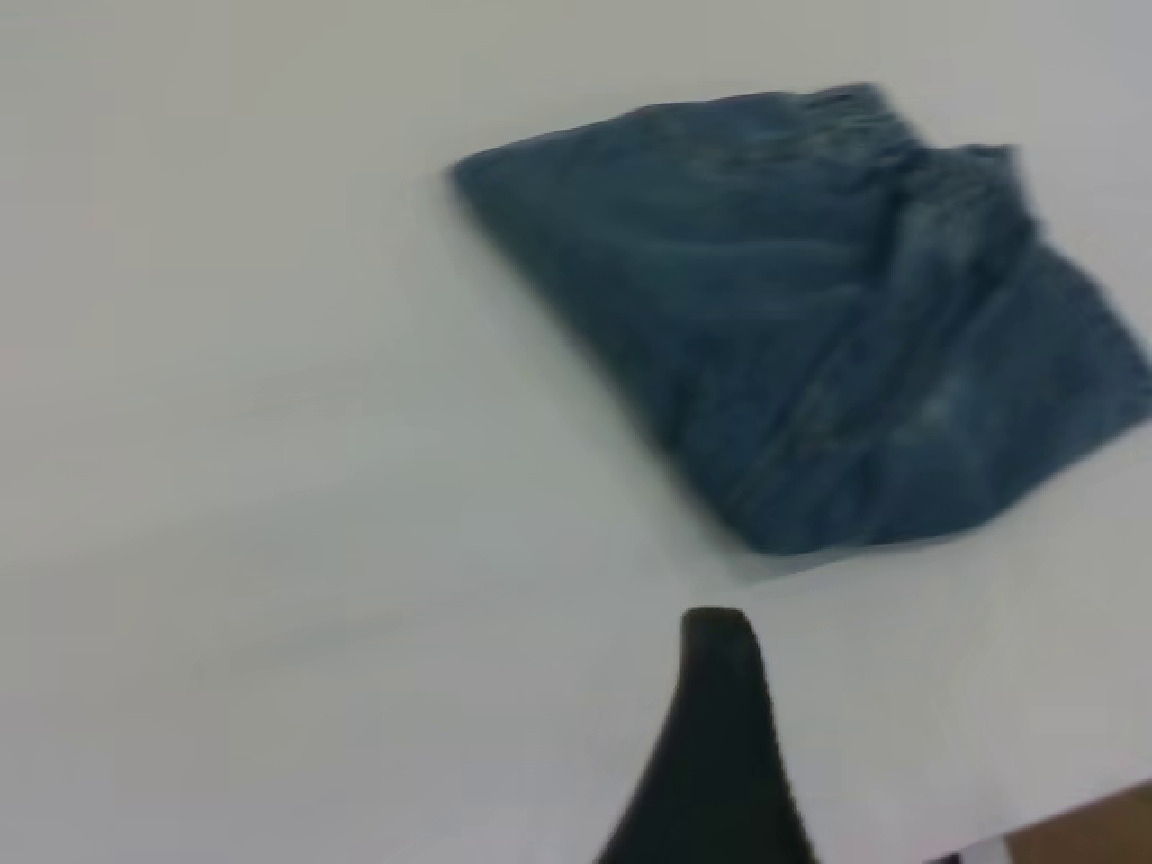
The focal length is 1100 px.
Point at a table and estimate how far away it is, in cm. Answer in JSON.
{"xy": [272, 450], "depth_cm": 49.3}
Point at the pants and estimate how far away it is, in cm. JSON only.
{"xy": [810, 323], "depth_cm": 55.3}
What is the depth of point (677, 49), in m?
0.649
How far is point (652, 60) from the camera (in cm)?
64.2
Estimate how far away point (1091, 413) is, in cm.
58.1
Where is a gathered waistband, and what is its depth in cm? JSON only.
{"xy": [936, 189], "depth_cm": 59.3}
